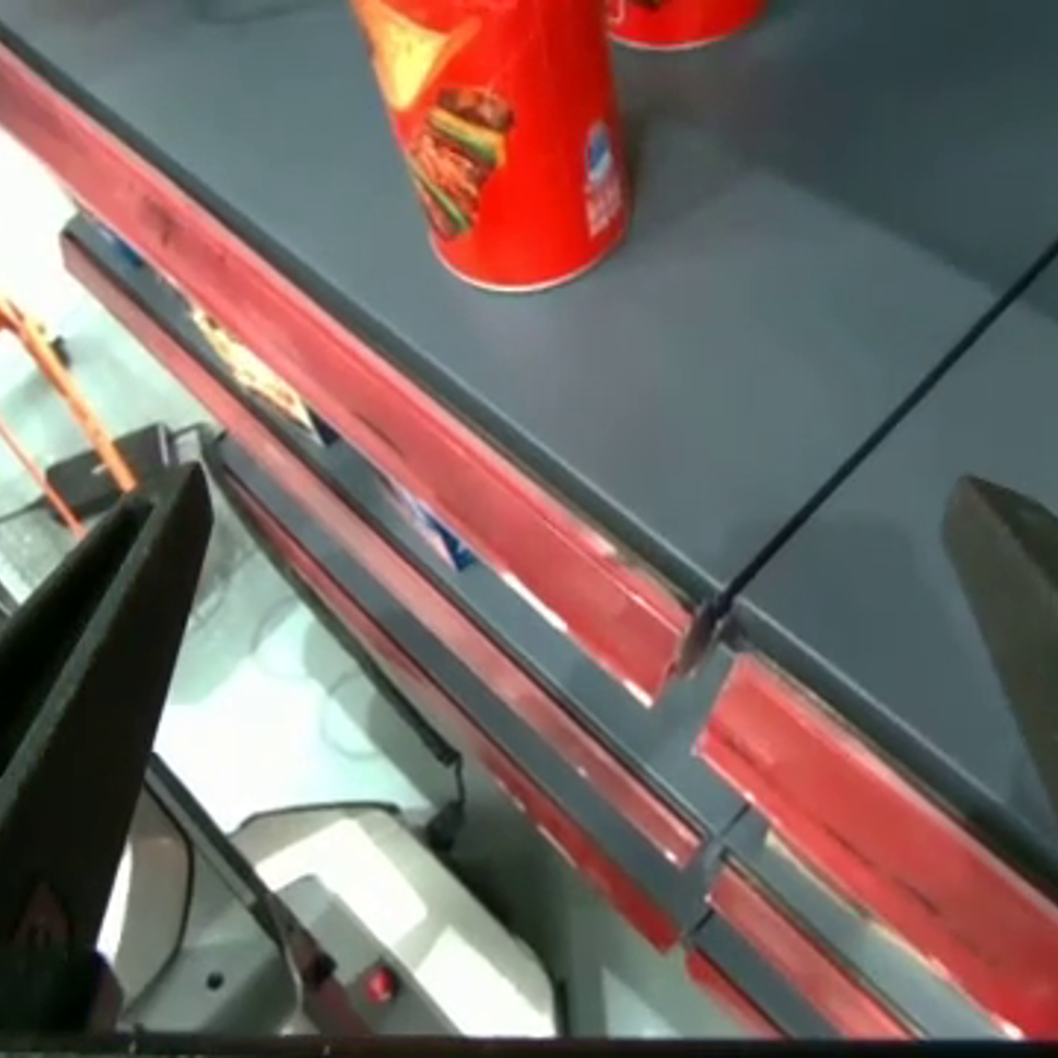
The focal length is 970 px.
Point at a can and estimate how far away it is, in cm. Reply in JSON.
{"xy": [492, 69], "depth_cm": 22.8}
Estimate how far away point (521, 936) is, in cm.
111.3
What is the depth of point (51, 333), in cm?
173.9
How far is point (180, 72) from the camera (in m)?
0.400
